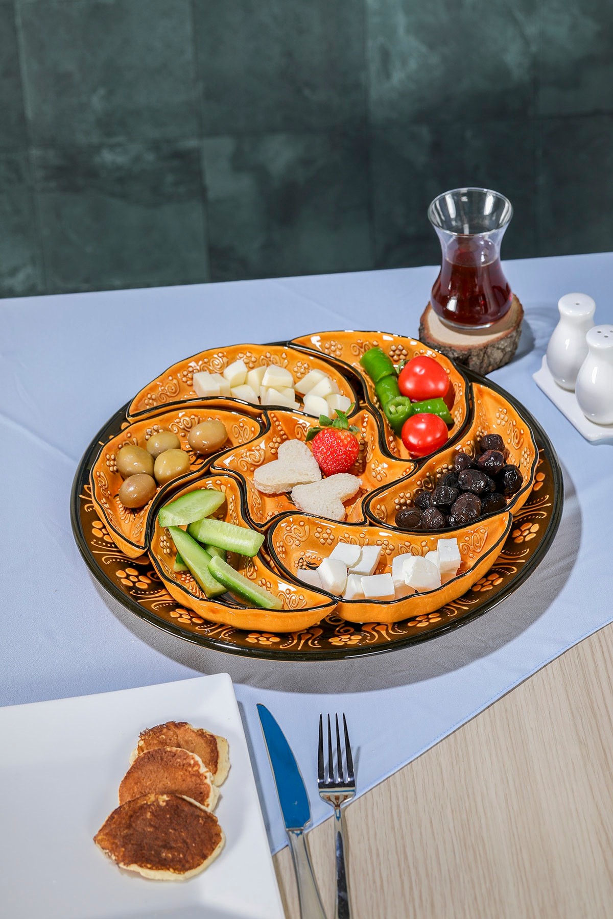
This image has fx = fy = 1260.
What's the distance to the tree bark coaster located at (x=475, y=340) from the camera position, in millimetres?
about 997 millimetres
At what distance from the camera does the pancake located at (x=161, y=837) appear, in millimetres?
about 657 millimetres
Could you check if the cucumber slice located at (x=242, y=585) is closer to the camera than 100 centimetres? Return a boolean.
true
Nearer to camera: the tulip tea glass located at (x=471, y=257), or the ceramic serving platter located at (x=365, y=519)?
the ceramic serving platter
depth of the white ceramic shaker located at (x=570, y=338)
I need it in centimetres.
about 94.5 centimetres
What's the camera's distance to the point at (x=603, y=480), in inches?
about 35.1 inches
